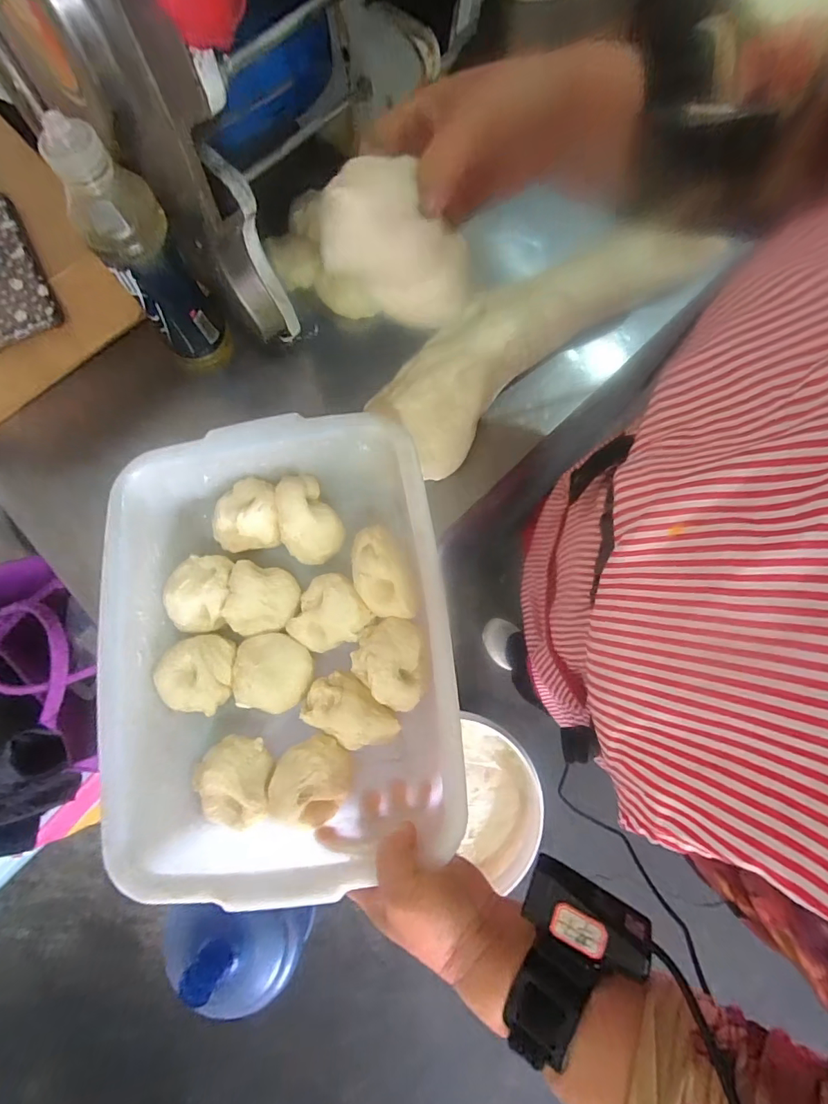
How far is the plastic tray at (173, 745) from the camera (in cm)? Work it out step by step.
Edges: (283, 414), (279, 907)
True span ~ 42.0 cm
Span in pixels = sqrt((283 - 279)**2 + (907 - 414)**2) = 493 px
Focal length ~ 470 px
Depth = focal length * true span / span in pixels = 470 * 42.0 / 493 = 40.0 cm
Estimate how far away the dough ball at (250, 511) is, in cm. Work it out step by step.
Edges: (247, 477), (247, 551)
True span ~ 7.1 cm
Span in pixels = 551 - 477 = 74 px
Depth = focal length * true span / span in pixels = 470 * 7.1 / 74 = 45.1 cm
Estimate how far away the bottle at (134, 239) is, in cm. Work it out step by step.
Edges: (48, 111), (215, 363)
True span ~ 27.7 cm
Span in pixels = sqrt((215 - 48)**2 + (363 - 111)**2) = 302 px
Depth = focal length * true span / span in pixels = 470 * 27.7 / 302 = 43.1 cm
